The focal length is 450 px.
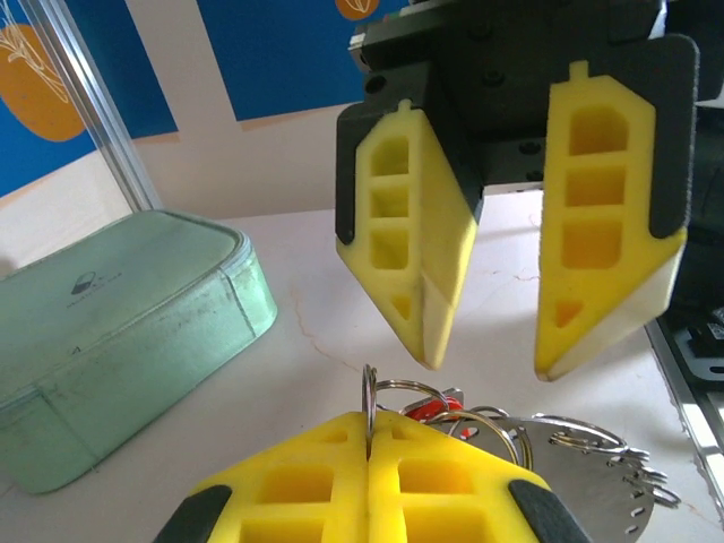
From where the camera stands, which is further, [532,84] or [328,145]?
[328,145]

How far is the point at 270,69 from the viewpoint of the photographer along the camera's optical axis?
25.45 inches

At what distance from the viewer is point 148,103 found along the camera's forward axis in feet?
2.36

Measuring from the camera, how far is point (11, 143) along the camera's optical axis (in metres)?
0.61

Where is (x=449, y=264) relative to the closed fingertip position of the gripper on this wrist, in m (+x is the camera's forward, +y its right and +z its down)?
(0.030, 0.023, -0.037)

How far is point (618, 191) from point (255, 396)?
332 millimetres

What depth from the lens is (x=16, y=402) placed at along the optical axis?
289 mm

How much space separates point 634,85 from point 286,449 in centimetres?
9.5

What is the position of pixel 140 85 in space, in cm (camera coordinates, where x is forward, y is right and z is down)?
(70.5, -35.5, -29.6)

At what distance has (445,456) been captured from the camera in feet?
0.24

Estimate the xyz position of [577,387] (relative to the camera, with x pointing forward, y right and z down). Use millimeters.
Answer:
(310, 150, 82)

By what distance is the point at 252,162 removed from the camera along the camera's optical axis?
735 millimetres

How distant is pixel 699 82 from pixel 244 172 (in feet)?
2.32

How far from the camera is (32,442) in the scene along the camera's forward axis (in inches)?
11.85

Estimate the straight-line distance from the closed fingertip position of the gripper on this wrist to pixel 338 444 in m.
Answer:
0.02

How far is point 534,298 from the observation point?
1.303 ft

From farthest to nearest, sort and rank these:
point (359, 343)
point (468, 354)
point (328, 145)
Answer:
point (328, 145) → point (359, 343) → point (468, 354)

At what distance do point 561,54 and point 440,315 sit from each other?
6.6 cm

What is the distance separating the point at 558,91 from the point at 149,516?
33.7 cm

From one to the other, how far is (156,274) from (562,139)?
37.5 cm

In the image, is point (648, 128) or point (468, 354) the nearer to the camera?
point (648, 128)

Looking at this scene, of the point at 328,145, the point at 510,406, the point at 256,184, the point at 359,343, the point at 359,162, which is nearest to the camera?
the point at 359,162

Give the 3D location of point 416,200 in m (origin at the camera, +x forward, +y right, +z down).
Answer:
(0.107, 0.013, -0.017)

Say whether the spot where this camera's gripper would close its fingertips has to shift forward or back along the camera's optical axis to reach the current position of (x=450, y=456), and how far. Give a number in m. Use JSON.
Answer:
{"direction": "back", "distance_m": 0.021}

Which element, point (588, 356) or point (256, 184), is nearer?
point (588, 356)

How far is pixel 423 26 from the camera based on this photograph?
0.373 feet

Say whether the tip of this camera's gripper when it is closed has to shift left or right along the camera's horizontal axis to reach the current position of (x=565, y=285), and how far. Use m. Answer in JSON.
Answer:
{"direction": "right", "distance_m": 0.040}
